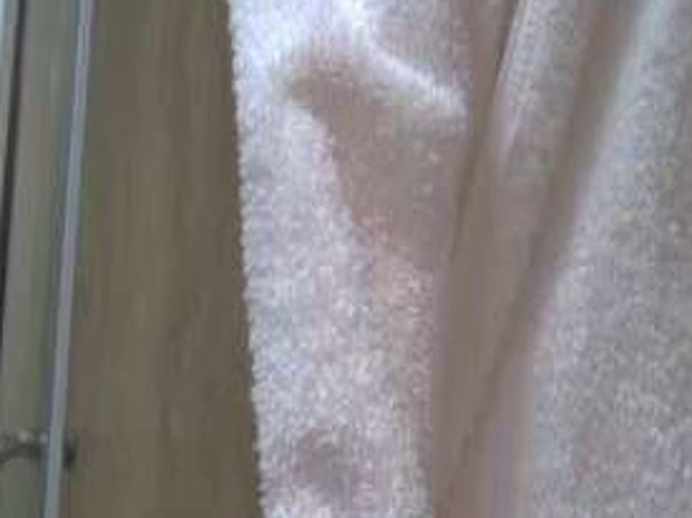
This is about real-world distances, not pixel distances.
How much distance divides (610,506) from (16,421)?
0.485 m

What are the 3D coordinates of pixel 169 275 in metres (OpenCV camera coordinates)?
(-0.231, 0.018, 1.079)

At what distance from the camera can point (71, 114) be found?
1.967 feet

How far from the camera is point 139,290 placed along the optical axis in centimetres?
105.7

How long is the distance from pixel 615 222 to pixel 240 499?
2.984 ft

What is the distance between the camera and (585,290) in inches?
8.74

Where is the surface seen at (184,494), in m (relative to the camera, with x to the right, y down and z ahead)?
(-0.210, 0.231, 1.048)

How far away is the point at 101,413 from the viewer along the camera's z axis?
1014mm

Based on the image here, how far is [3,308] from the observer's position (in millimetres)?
609

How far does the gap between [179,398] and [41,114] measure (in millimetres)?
498

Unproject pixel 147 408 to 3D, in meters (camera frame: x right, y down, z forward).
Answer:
(-0.256, 0.145, 1.041)

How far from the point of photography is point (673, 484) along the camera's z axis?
21.7cm

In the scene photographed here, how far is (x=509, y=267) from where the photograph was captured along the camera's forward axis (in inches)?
8.58

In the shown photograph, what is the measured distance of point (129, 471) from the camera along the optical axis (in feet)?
3.343

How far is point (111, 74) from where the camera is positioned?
1.064m
